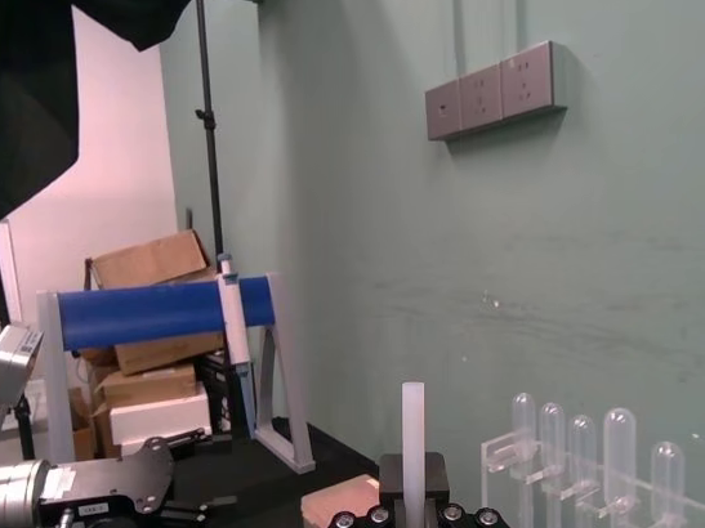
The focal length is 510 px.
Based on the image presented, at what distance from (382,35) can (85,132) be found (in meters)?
1.928

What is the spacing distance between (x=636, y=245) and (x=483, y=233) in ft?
0.871

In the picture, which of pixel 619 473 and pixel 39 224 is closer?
pixel 619 473

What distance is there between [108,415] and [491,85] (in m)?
1.565

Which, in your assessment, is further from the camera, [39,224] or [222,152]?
[39,224]

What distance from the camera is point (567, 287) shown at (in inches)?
28.53

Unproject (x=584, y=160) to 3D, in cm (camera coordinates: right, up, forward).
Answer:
(32.0, 14.3, 68.9)

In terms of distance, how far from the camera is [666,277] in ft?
1.979

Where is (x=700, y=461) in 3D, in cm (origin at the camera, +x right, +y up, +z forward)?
(42.3, -24.1, 57.9)

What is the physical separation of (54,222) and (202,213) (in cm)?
73.1

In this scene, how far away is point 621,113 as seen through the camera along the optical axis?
63.9 cm

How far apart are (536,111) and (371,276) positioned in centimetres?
55.2

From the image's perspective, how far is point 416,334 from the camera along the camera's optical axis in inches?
40.91

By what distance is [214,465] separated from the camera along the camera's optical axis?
0.727 m

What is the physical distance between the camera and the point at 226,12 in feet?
5.862

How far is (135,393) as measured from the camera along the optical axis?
5.639 ft

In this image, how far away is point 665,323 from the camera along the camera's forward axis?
1.994 ft

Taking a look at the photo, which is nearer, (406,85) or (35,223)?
(406,85)

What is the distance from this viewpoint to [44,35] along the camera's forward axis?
119.9 cm

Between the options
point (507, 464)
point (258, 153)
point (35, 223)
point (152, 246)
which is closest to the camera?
point (507, 464)

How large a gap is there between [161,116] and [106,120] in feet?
0.822

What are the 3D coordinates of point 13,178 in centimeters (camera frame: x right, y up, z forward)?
(-76.3, 19.2, 118.8)

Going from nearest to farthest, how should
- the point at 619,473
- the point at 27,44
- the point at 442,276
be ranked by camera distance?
the point at 619,473 → the point at 442,276 → the point at 27,44
